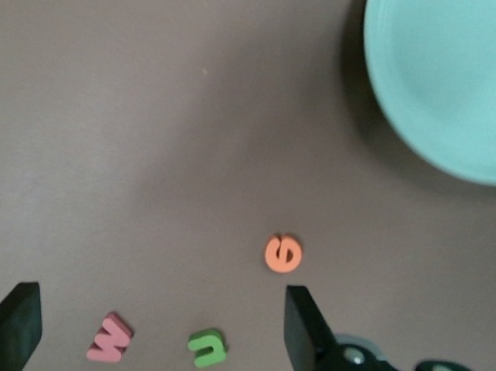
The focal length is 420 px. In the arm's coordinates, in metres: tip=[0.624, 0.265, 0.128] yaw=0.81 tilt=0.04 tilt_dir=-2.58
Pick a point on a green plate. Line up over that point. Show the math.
Green plate: pixel (460, 44)
Where the gripper would land: (183, 206)
Offset right in the picture ≈ 0.187 m
Offset up in the picture ≈ 0.110 m
Picture right, in the arm's axes = (cos(yaw), sin(yaw)) = (cos(0.81), sin(0.81)) = (0.689, 0.724)
Picture up, in the arm's axes = (-sin(yaw), cos(yaw)) = (-0.724, 0.689)
Move = offset right × picture right + offset up × picture up = 0.187 × (0.689, 0.724) + 0.110 × (-0.724, 0.689) = (0.049, 0.211) m
Goal = tip + move = (0.624, 0.265) + (0.049, 0.211) = (0.673, 0.476) m
Distance to move = √(0.049² + 0.211²) = 0.217 m
Lined up already (within 0.02 m)? 0.217 ≥ 0.02, so no
